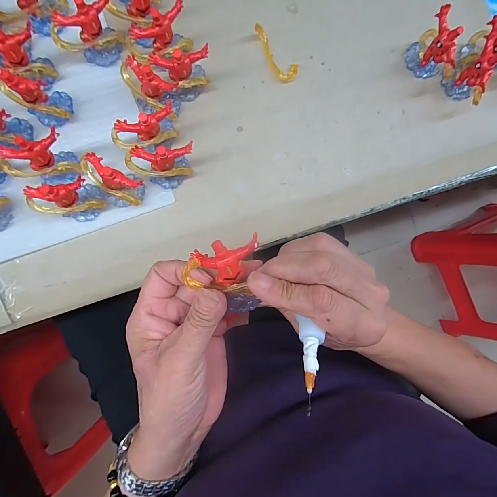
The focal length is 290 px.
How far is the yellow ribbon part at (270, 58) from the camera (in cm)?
28.3
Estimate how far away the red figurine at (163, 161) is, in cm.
25.5
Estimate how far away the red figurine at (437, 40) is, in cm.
28.0
